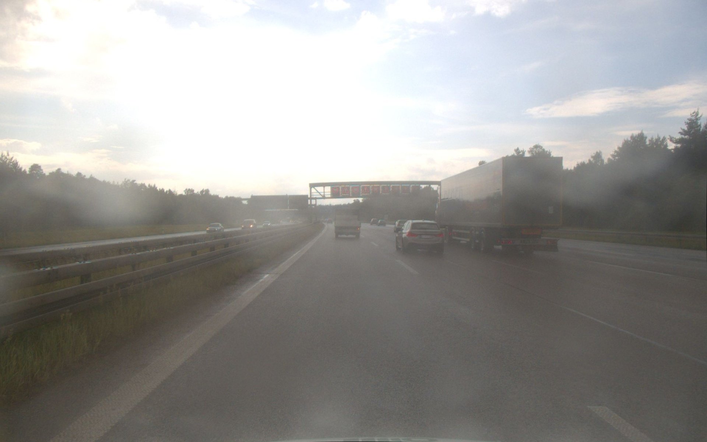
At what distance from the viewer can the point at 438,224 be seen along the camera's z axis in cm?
2474

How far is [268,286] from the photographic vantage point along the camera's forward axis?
13.7 m

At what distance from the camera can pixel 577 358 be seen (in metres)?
6.71

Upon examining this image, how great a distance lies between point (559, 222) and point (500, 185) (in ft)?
9.02

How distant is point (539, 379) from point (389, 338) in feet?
7.88

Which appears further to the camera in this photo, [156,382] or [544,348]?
[544,348]

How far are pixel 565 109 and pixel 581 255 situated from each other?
18.3ft

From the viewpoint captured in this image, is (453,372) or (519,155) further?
(519,155)

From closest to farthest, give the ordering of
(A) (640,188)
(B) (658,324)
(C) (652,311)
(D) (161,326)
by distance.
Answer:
1. (D) (161,326)
2. (B) (658,324)
3. (C) (652,311)
4. (A) (640,188)

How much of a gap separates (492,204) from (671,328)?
49.4ft

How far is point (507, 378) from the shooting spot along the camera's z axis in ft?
19.2

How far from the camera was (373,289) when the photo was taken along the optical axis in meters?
13.3

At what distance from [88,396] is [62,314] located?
168cm

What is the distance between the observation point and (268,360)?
6536 millimetres

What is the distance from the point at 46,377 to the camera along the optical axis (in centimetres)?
541

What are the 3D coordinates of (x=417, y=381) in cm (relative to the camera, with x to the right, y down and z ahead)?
(55, 150, 569)

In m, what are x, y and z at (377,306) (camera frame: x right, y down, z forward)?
(0.32, 1.54, 10.77)

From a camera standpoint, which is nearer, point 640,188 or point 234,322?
point 234,322

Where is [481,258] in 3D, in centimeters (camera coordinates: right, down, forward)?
(490, 158, 2389)

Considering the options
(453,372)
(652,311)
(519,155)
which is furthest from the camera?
(519,155)

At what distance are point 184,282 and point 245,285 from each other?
8.83 feet

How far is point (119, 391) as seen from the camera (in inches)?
211

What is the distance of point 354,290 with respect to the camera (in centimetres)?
1286
